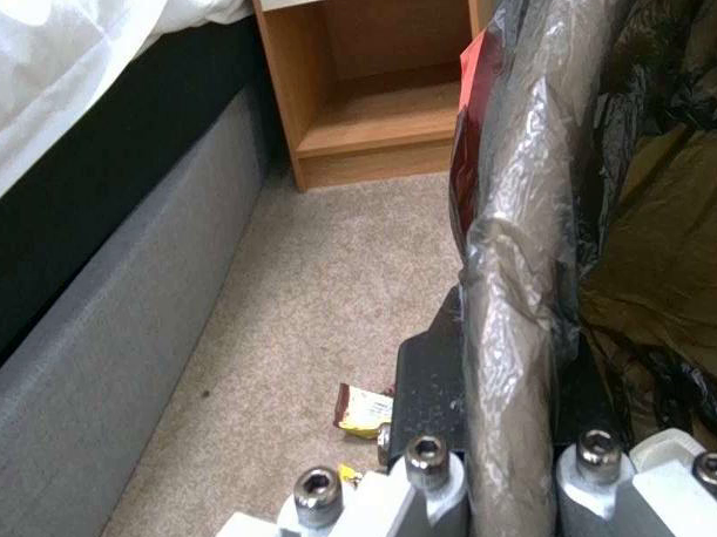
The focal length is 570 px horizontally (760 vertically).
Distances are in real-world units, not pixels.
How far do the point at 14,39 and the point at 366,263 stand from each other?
18.58 inches

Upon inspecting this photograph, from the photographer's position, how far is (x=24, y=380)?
61.2 cm

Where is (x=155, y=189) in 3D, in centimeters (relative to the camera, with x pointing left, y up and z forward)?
(27.5, 8.1, 83.7)

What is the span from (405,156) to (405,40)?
29.4 cm

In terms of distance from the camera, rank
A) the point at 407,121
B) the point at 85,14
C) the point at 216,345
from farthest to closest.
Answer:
the point at 407,121 > the point at 216,345 > the point at 85,14

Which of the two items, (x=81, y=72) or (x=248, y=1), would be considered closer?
(x=81, y=72)

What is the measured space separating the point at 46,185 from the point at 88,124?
82 mm

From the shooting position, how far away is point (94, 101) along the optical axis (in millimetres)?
680

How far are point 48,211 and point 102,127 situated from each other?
0.366 ft

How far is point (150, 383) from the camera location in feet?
2.482

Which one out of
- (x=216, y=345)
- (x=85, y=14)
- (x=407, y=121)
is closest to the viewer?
(x=85, y=14)

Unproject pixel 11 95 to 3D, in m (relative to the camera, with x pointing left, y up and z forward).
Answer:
(0.320, 0.121, 0.585)

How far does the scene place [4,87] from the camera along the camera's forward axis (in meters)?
0.576

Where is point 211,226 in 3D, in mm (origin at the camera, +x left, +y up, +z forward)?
(219, 47, 918)

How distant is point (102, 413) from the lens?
0.686 metres

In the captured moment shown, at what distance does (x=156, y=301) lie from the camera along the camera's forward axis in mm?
780

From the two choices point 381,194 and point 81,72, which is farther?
point 381,194

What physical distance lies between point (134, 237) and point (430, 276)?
1.264 feet

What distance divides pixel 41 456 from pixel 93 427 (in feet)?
0.207

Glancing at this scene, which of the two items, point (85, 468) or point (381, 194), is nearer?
point (85, 468)

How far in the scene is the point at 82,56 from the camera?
2.166 ft

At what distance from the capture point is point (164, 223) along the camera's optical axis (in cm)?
81.0

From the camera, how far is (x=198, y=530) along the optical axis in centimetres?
62.7
